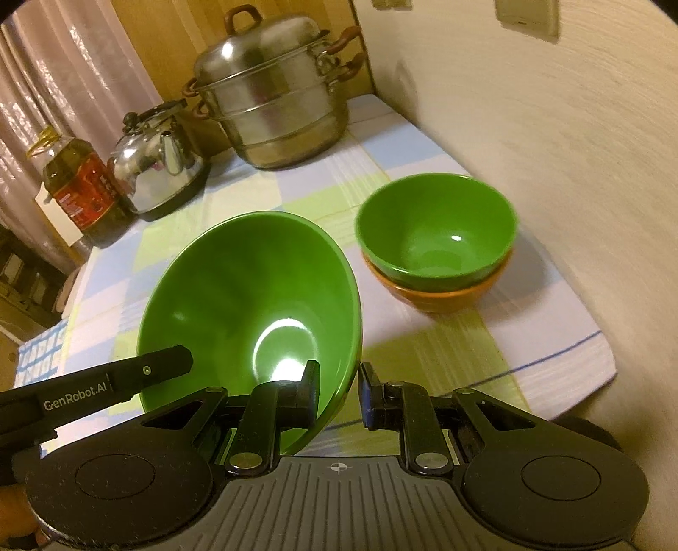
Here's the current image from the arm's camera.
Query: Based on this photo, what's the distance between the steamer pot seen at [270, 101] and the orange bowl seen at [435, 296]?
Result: around 44.4 cm
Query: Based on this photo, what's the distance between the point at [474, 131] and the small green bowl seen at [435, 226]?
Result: around 19.0 cm
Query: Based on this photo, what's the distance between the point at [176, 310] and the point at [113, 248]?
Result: around 66.8 cm
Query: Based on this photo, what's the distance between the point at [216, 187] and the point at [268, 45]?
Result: around 33.7 cm
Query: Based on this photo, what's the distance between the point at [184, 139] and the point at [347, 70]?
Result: around 39.2 cm
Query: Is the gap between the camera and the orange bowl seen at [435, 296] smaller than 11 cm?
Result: no
